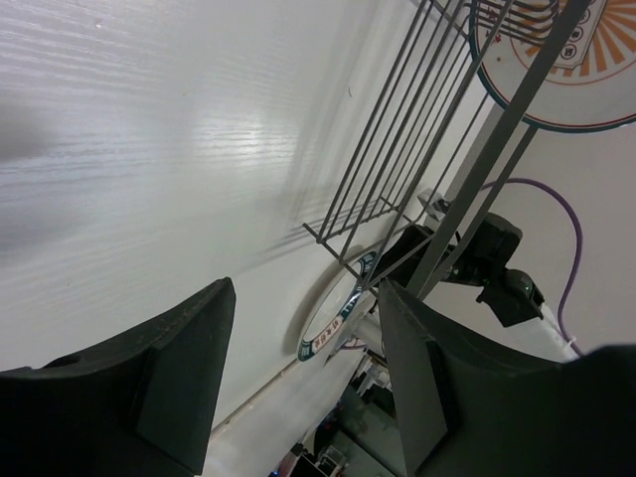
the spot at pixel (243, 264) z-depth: 29 cm
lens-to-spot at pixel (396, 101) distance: 34 cm
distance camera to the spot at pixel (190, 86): 16 cm
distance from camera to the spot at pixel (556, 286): 101 cm
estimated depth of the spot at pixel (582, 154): 92 cm
